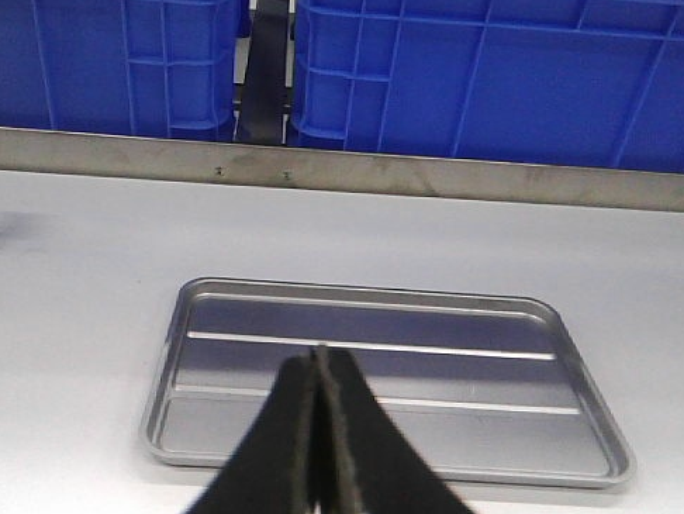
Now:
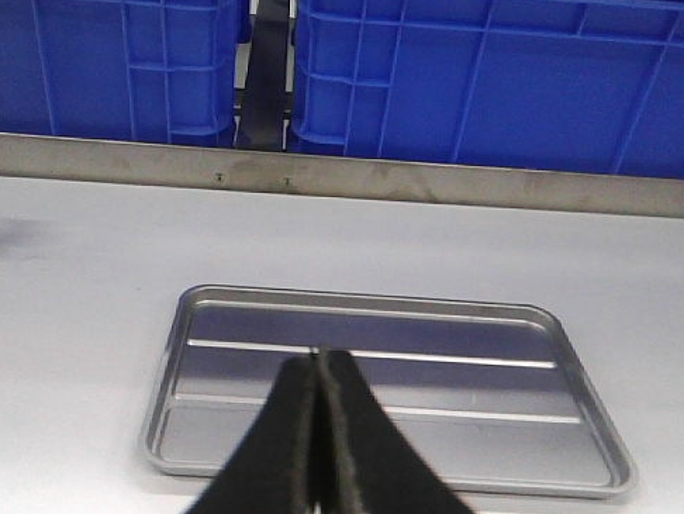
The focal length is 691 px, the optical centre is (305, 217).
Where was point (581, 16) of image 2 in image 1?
[581, 10]
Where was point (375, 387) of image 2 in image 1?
[374, 381]
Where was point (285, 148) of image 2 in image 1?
[284, 142]
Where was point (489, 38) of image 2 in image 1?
[488, 33]
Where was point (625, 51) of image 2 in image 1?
[625, 45]
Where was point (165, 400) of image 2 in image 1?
[165, 391]
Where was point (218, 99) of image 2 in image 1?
[218, 93]
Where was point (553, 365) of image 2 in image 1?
[552, 357]
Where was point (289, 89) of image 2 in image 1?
[288, 83]
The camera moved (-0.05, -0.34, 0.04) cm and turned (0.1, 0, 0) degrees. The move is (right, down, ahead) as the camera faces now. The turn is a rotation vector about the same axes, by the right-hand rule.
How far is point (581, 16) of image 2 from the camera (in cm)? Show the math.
In image 1: (581, 10)
Lens distortion: small
Without the rotation = (581, 10) rotated by (-0.1, 0, 0) degrees = (581, 11)
Parallax in y = 11 - 16 = -5 px, too small to triangulate
Depth ≈ 50.5 cm
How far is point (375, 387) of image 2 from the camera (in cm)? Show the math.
In image 1: (374, 381)
Lens distortion: small
Without the rotation = (374, 381) rotated by (-0.1, 0, 0) degrees = (374, 382)
Parallax in y = 382 - 387 = -5 px, too small to triangulate
Depth ≈ 37.9 cm
